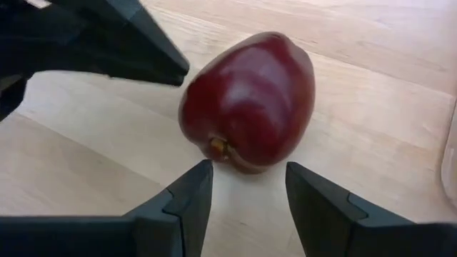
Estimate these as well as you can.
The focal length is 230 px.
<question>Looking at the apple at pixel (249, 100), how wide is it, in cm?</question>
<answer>8.5 centimeters</answer>
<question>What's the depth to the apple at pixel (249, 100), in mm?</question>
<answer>109 millimeters</answer>
